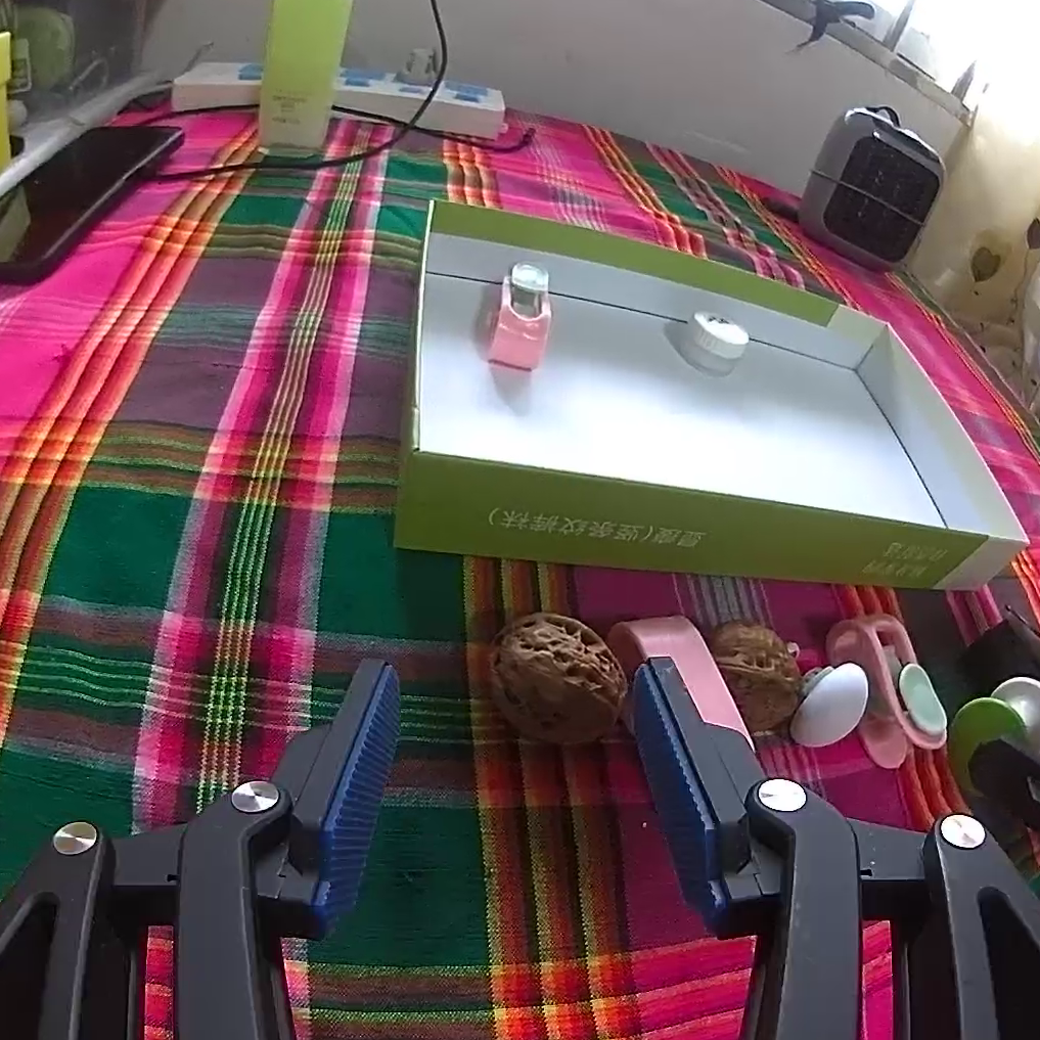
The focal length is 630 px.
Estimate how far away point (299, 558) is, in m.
0.155
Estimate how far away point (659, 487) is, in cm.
14.9
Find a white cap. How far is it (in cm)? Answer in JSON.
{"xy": [717, 343], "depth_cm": 24.3}
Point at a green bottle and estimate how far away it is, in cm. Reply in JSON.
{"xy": [313, 5], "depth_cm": 24.7}
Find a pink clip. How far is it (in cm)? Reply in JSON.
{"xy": [887, 730], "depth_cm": 15.1}
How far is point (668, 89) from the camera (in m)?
0.549
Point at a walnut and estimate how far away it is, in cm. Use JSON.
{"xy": [557, 679], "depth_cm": 12.6}
